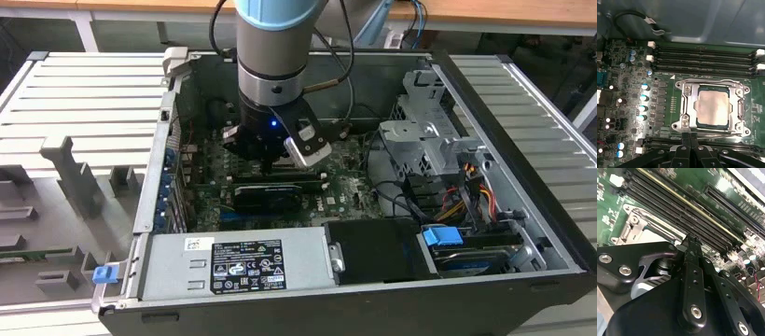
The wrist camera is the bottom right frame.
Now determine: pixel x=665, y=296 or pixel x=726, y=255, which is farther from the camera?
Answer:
Pixel x=726, y=255
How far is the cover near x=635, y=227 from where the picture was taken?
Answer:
164 mm
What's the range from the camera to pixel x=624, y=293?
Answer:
70 mm
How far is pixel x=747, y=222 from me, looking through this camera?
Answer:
144 mm
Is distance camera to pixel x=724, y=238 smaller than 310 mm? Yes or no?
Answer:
Yes
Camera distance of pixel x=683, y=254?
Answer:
119 mm
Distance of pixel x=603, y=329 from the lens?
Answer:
176 mm
